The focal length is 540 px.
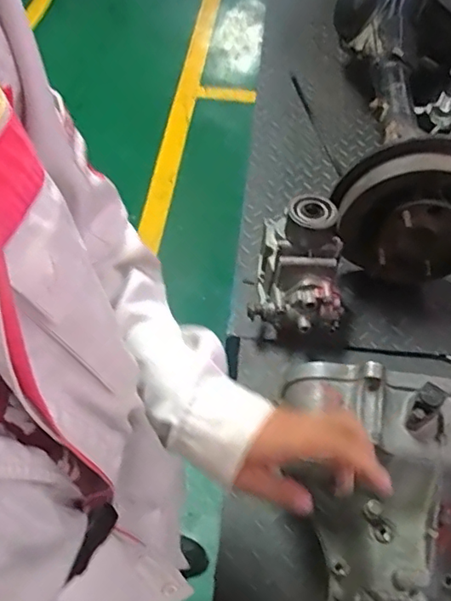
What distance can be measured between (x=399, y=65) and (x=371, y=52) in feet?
0.38

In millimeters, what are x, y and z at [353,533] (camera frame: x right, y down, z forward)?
(133, 243, 524)

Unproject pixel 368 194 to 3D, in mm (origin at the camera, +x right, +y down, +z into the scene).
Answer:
(215, -155, 824)

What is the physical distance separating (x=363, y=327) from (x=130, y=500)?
53.9cm

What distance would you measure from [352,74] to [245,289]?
79.4 cm

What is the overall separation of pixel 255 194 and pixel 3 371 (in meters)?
0.92

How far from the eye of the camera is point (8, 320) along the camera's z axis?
255 mm

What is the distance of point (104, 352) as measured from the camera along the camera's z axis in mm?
335

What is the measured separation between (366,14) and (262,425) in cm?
120.0

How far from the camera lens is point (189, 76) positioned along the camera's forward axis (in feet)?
9.15

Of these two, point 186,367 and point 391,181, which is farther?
point 391,181

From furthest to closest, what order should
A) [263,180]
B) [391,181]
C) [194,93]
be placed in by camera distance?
[194,93] → [263,180] → [391,181]

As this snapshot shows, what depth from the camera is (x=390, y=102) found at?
105.3 cm

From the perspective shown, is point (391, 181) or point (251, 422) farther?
point (391, 181)

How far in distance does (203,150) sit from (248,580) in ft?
7.42

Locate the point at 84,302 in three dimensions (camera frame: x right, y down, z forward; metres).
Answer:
(-0.082, 0.003, 0.321)

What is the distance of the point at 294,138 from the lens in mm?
1243

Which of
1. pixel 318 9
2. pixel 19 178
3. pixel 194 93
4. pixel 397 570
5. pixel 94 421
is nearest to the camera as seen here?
pixel 19 178

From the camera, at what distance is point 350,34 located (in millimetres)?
1340

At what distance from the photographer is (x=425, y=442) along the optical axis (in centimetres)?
49.1

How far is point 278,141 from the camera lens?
124.5 centimetres

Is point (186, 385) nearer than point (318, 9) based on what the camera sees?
Yes

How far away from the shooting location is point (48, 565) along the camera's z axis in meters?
0.33
